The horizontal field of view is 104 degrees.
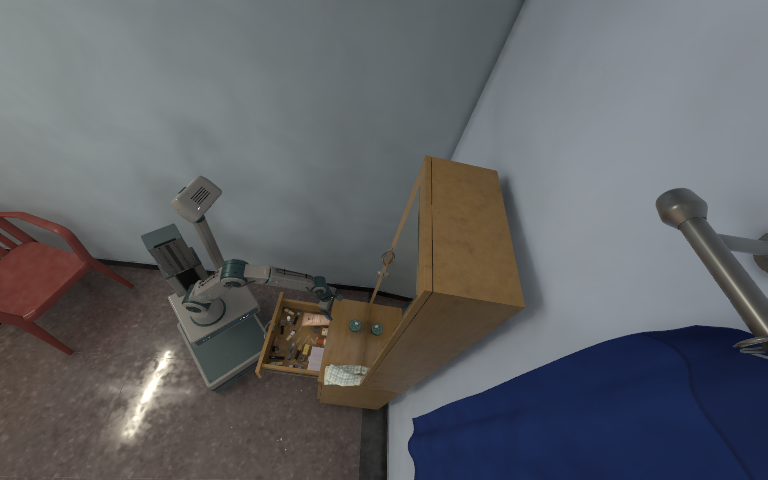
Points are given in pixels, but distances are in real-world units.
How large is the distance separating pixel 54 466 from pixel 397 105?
2.64 meters

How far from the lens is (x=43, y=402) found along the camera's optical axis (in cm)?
181.9

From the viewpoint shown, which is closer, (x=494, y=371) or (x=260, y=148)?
(x=494, y=371)

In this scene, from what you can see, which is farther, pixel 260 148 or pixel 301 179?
pixel 301 179

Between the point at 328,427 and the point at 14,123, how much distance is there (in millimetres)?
2292

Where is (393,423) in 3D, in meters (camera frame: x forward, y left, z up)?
(1.910, -0.060, -1.157)

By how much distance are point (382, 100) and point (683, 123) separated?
99.2 cm

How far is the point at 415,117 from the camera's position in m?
1.30

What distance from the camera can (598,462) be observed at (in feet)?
1.53

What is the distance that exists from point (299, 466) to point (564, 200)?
2127 millimetres

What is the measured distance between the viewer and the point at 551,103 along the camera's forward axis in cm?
76.5

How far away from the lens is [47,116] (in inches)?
52.39

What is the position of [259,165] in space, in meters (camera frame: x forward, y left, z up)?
(1.531, 0.629, 0.376)

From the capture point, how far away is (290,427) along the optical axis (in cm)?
198.2

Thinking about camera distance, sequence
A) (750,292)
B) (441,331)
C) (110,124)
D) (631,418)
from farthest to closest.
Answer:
(110,124) → (441,331) → (631,418) → (750,292)

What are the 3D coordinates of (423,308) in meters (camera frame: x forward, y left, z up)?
(0.709, -0.092, -0.160)

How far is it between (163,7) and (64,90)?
641 mm

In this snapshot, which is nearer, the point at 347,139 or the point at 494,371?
the point at 494,371

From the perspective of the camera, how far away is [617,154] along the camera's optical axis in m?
0.56

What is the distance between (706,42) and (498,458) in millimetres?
874

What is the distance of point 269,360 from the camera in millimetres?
1609

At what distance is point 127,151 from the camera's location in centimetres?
147.6

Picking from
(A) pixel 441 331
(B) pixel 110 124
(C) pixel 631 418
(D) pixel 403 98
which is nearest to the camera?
(C) pixel 631 418
